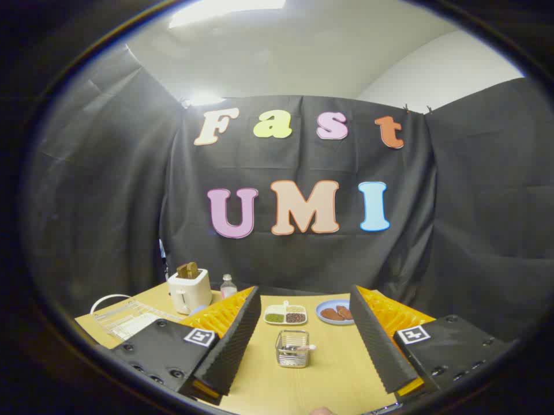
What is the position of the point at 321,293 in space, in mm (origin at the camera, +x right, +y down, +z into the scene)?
(221, 520, 882)

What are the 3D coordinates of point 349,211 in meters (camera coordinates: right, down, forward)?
(0.382, 0.021, 0.950)

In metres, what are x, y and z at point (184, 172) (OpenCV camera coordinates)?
(-0.626, -0.273, 1.146)

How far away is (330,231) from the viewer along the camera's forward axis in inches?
36.97

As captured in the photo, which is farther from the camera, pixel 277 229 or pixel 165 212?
pixel 165 212

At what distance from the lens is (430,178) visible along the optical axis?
87.3cm

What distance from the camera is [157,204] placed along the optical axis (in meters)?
1.12

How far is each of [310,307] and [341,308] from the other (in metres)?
0.13

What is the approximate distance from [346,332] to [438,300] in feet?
2.27

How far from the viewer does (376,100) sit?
1768 millimetres

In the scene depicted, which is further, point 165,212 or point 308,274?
point 165,212

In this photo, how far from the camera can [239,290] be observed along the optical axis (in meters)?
0.98

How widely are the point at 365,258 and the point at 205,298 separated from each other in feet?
2.60

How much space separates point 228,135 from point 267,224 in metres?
0.73

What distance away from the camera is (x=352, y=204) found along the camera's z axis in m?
0.96

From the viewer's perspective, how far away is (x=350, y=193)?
97.5 centimetres

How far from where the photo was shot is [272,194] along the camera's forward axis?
3.396 ft

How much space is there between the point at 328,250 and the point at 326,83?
8.323 feet

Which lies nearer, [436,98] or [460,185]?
[460,185]

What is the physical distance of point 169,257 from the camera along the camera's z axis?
1.09 m

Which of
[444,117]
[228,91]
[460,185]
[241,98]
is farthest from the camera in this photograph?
[228,91]

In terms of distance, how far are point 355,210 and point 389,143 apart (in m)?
0.58

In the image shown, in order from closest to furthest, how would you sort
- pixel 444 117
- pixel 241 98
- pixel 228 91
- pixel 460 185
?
pixel 460 185, pixel 444 117, pixel 241 98, pixel 228 91
